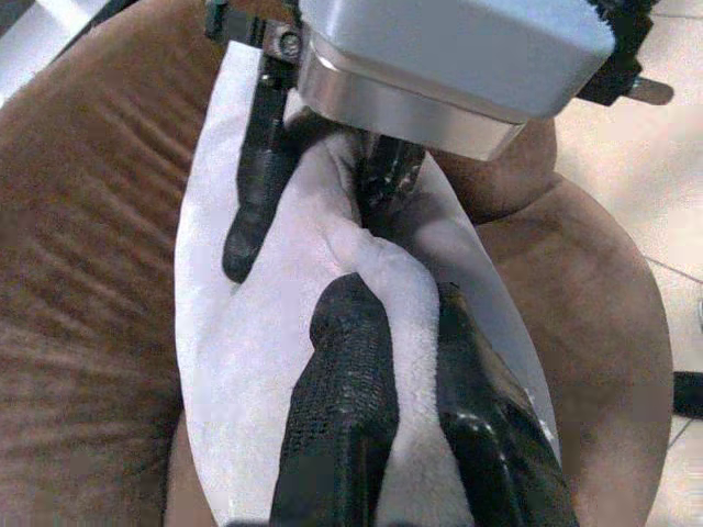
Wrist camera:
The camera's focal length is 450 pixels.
how far away is the point at (597,257) from the camera in this shot
I need it in cm. 47
how far away is the point at (333,313) from the camera in this shot
I need it in cm. 7
how far away is the point at (445,231) from the camera in this shot
I need it in cm. 14
